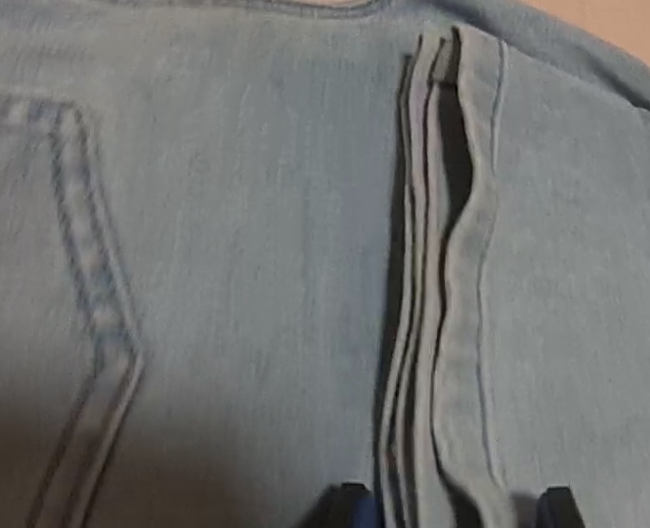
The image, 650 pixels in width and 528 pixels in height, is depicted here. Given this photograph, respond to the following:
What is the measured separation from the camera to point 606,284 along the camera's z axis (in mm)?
143

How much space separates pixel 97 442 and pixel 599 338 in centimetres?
11.6

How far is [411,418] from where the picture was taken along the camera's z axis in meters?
0.116

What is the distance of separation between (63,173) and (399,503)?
0.099m

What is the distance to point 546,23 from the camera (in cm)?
16.7

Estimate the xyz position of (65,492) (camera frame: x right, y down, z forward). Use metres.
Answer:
(-0.048, 0.037, 0.094)

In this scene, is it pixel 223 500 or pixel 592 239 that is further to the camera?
pixel 592 239

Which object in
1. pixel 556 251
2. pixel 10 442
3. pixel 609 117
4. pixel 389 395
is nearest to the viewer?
pixel 10 442

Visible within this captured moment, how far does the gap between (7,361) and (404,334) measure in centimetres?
8.1

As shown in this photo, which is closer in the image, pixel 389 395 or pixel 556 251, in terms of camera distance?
pixel 389 395

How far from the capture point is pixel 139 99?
5.33 inches

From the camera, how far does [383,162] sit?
0.489 ft

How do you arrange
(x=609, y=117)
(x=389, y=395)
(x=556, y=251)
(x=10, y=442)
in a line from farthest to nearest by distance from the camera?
(x=609, y=117)
(x=556, y=251)
(x=389, y=395)
(x=10, y=442)

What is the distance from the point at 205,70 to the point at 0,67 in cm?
5.3

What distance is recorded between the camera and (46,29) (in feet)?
0.431

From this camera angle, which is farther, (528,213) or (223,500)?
(528,213)

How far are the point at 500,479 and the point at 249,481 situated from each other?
0.051 meters

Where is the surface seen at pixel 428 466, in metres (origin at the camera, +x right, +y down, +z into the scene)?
(0.020, 0.040, 0.111)

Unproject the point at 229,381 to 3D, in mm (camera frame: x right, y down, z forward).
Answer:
(-19, 22, 113)

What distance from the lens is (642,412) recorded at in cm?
13.1

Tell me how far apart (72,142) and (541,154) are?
0.116 metres

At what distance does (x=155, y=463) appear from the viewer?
10.2cm

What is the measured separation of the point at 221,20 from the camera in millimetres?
154
